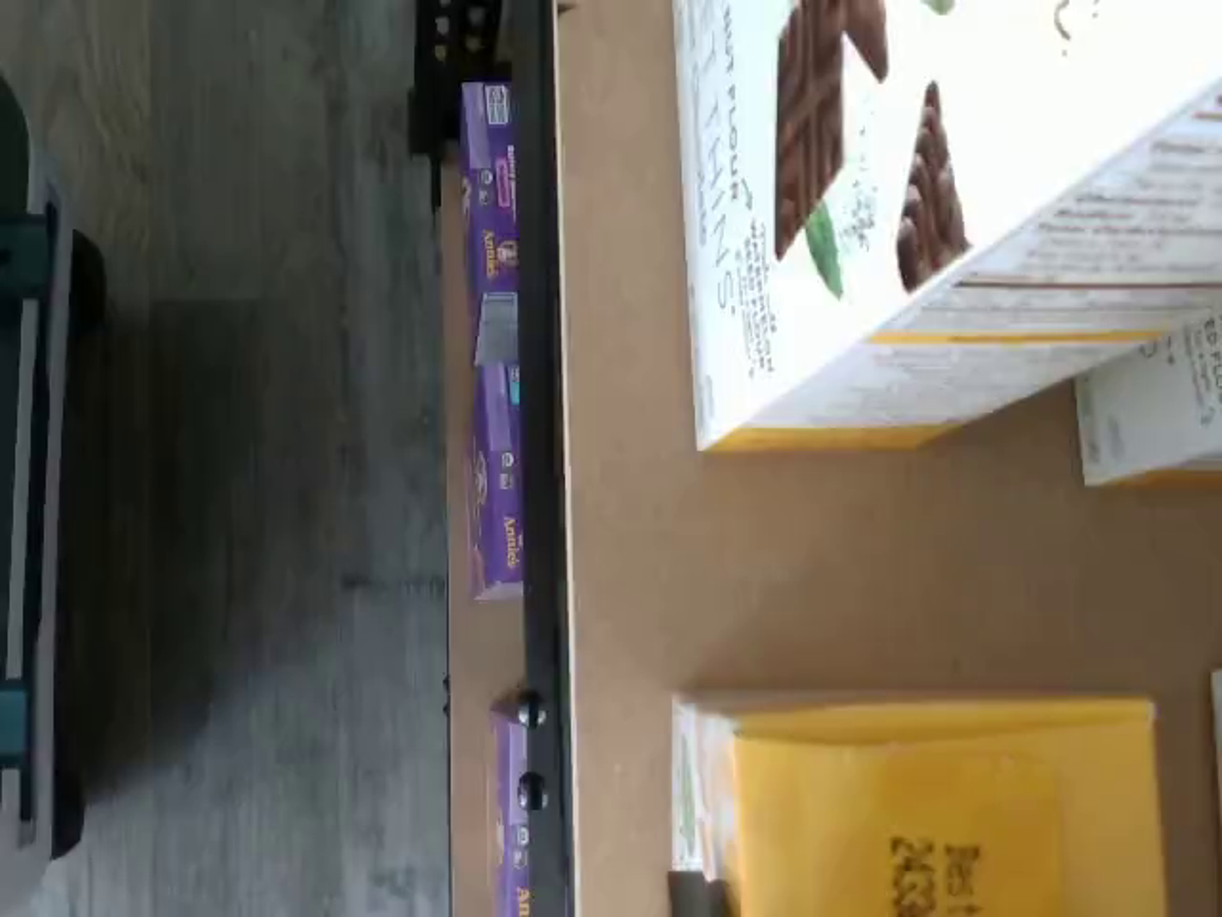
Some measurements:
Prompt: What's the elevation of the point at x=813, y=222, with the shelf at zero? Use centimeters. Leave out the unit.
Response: 8

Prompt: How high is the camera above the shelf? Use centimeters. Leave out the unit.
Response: 25

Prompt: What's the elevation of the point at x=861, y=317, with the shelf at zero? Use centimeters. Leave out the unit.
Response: 10

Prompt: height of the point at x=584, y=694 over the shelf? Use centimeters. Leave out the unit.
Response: 0

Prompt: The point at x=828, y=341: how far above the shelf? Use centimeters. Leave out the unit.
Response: 8

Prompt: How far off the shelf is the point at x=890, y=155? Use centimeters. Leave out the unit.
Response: 11

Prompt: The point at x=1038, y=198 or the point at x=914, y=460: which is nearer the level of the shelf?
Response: point at x=914, y=460

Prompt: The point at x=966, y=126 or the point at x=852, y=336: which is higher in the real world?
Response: point at x=966, y=126

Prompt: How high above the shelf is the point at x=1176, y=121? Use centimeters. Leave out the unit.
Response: 16

